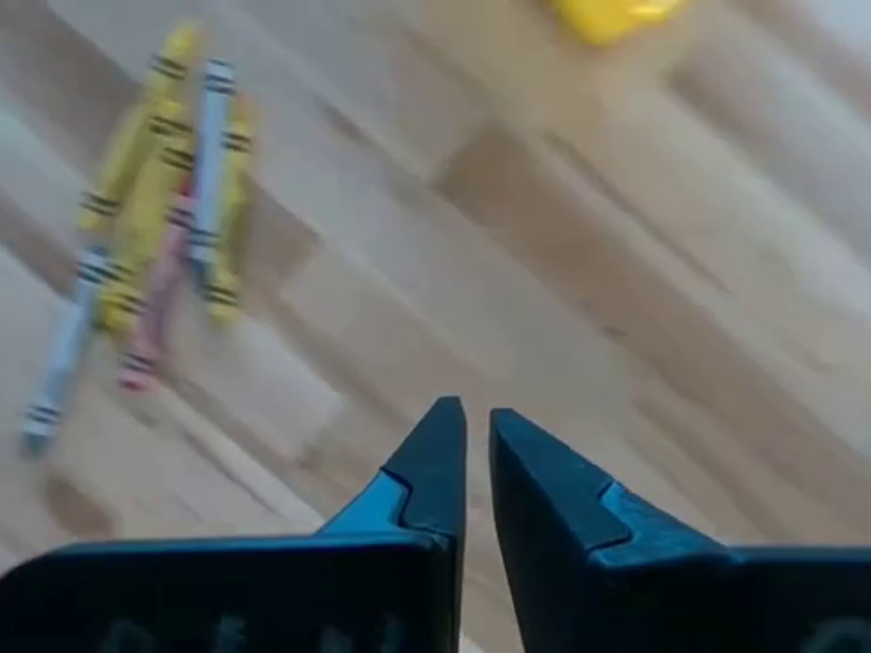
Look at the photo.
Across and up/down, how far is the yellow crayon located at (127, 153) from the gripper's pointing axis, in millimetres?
left by 132mm, up by 39mm

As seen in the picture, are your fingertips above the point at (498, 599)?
yes

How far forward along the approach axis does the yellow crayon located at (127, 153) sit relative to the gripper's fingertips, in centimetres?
14.5cm

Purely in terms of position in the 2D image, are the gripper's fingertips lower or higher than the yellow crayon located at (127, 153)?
lower

